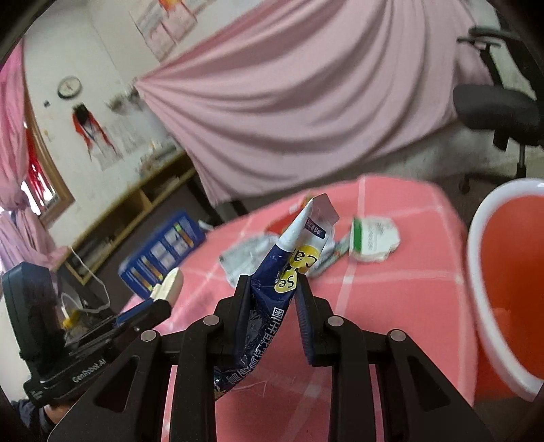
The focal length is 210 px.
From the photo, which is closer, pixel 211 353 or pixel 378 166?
pixel 211 353

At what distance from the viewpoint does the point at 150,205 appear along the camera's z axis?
0.922 metres

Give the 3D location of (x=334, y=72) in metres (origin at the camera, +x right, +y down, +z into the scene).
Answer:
(0.279, -0.669, 0.693)

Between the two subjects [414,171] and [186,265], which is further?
[414,171]

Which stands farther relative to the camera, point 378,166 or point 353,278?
point 378,166

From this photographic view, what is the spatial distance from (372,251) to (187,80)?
125.8cm

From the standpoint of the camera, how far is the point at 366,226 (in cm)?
19.2

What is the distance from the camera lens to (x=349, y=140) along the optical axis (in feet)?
2.853

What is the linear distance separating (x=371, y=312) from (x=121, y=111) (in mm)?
1746

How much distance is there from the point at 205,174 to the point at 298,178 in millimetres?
551

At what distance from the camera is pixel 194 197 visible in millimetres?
1545

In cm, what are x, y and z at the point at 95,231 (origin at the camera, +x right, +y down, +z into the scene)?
(-85.5, 2.0, 76.2)

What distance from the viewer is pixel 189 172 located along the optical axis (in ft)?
3.809

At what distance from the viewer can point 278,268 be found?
109 millimetres

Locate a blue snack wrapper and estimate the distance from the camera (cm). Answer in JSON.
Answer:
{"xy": [282, 268], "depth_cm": 11.0}

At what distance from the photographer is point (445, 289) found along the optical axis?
0.371ft

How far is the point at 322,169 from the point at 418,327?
987mm

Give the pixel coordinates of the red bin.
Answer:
(510,282)

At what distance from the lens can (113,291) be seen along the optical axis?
730 mm
